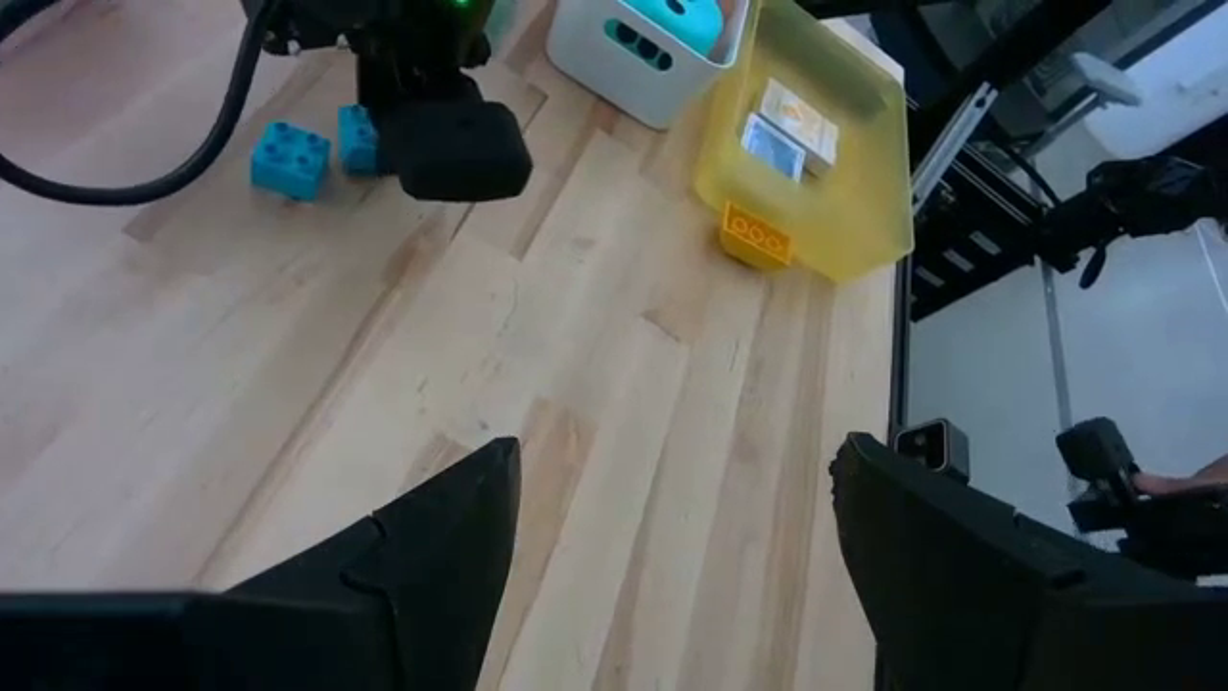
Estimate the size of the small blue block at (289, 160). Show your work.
True size ≈ 3.7 cm
Edges: (279, 192), (300, 130)
Size in pixels = √((300 − 279)² + (192 − 130)²) = 65 px
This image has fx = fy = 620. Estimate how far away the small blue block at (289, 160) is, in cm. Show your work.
Depth = focal length × true size / size in pixels = 620 × 3.7 / 65 = 35.3 cm
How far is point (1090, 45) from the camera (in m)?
1.683
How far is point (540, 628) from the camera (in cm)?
31.4
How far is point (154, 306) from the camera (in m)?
0.292
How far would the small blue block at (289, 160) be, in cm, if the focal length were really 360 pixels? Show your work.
Depth = focal length × true size / size in pixels = 360 × 3.7 / 65 = 20.5 cm
